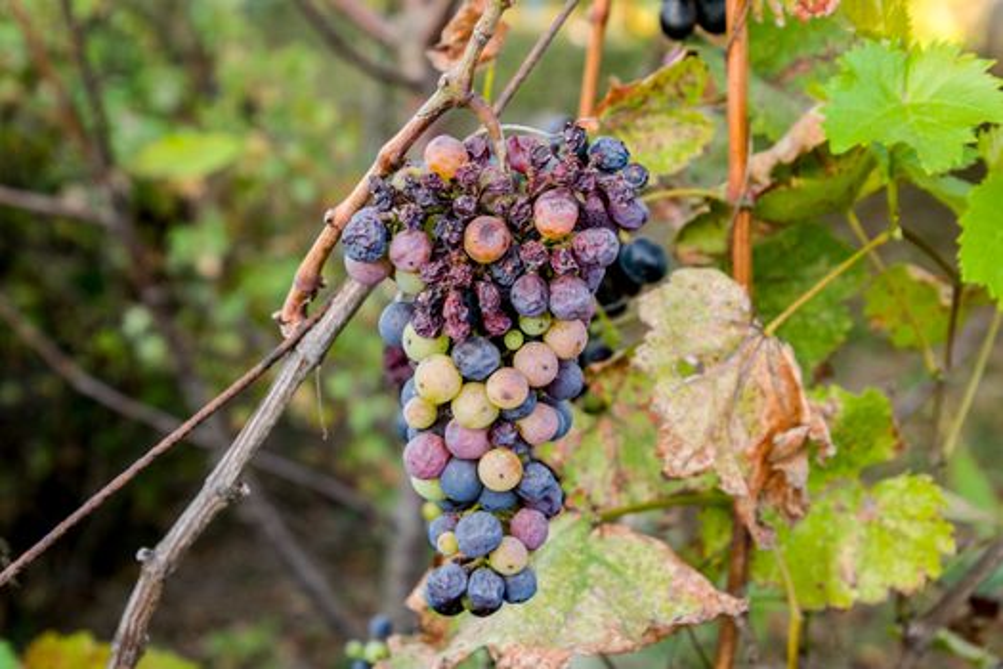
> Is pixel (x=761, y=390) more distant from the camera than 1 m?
nope
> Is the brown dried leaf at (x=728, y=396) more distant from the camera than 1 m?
nope
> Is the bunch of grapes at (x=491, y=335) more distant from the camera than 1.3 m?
nope
